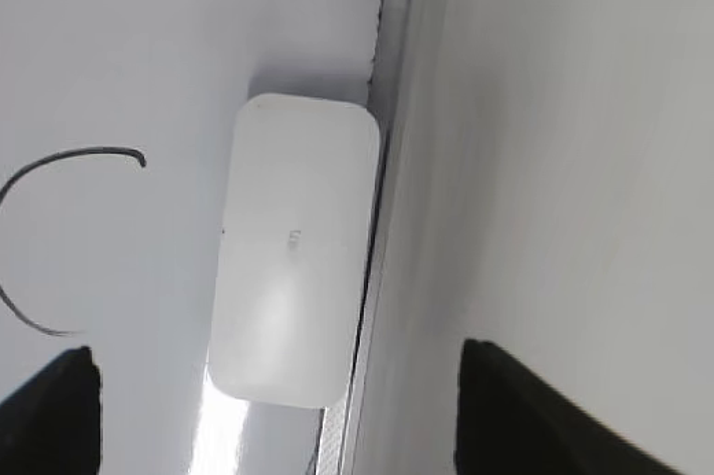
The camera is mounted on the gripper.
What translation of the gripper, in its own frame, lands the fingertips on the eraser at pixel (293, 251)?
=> 0.4 inches to the right, 1.7 inches down, 6.1 inches forward
